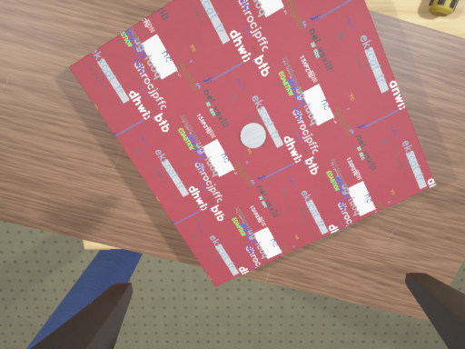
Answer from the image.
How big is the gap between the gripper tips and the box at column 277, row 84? Something like 0.206m.
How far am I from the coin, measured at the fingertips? Roughly 0.197m.
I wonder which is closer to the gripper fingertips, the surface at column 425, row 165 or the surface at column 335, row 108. It's the surface at column 335, row 108 that's closer.
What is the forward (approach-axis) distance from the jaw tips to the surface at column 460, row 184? Estimated 0.252m.
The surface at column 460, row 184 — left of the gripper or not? No.
